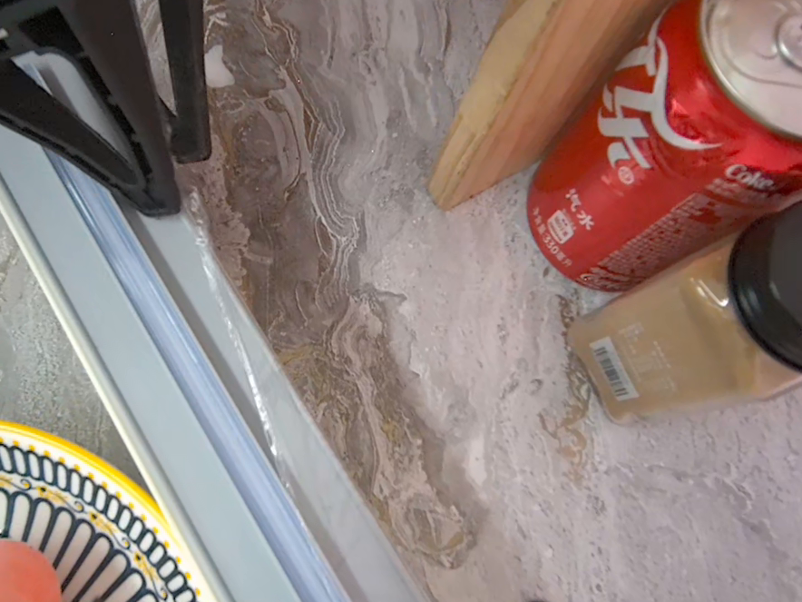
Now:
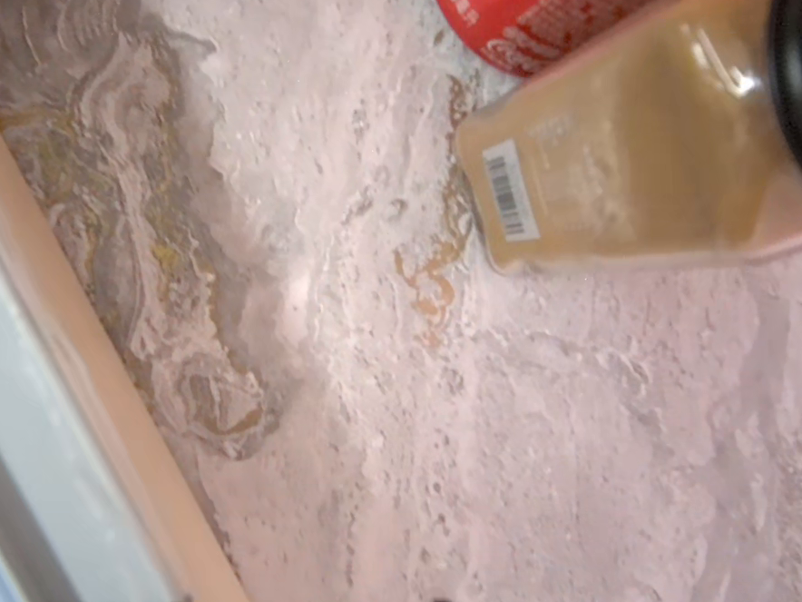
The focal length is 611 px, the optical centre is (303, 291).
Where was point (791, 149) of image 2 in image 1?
[756, 340]
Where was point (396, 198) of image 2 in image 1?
[534, 378]
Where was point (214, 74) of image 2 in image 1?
[407, 313]
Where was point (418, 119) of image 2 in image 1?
[541, 325]
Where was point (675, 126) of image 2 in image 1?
[699, 329]
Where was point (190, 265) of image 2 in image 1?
[405, 434]
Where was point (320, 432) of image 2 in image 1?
[506, 547]
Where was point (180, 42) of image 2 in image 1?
[385, 297]
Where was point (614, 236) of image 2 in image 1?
[684, 392]
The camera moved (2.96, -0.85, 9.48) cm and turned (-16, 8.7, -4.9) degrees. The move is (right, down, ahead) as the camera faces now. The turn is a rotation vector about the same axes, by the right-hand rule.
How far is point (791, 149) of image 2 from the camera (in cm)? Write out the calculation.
Same point in image 1: (756, 340)
Lens distortion: small, but non-square pixels can throw off triangulation
Estimated depth ≈ 8.0 cm
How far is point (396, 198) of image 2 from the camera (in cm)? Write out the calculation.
Same point in image 1: (534, 378)
Lens distortion: small
With the camera's turn undone = (534, 378) rotated by (16, -8.7, 4.9) degrees = (431, 221)
Shift in x = 431 − 396 = 35 px
Pixels from centre = 431 − 303 = 128 px
Depth = (focal length × move right − pixels from centre × move ahead) ÷ shift = (611 × 2.96 − 128 × 9.48) ÷ 35 = (1808.56 − 1213.44) ÷ 35 = 595.12 ÷ 35 = 17.0 cm
